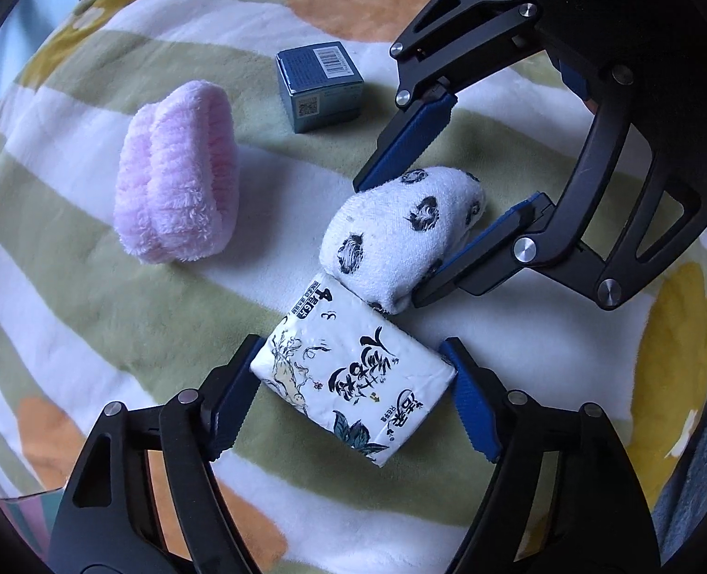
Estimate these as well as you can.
Q: From the camera, how far is point (327, 329)? A rough figure will do.
A: 0.10 m.
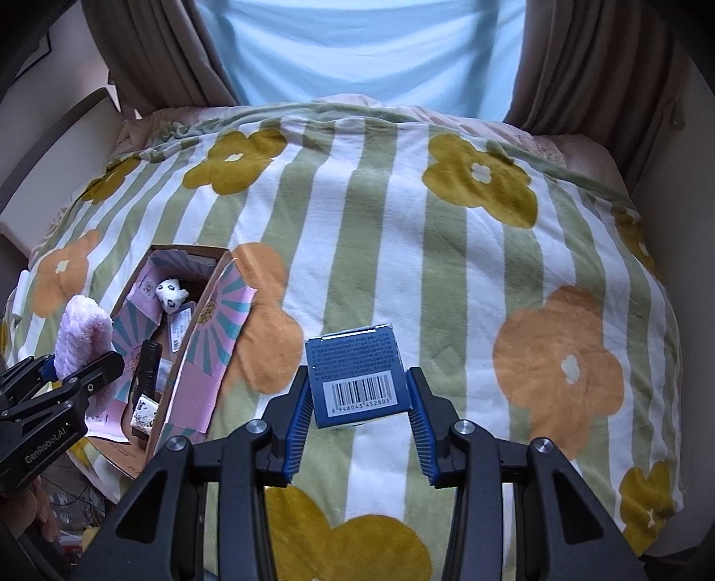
Q: From the camera, how far is point (537, 295)? A rough figure will do.
A: 0.37 m.
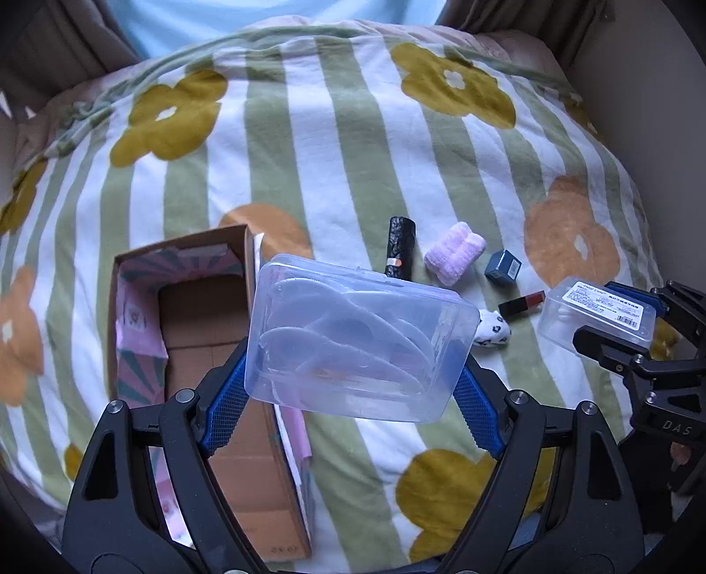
Q: From the camera, how far is point (281, 171)? A rough figure will do.
A: 0.34 m.
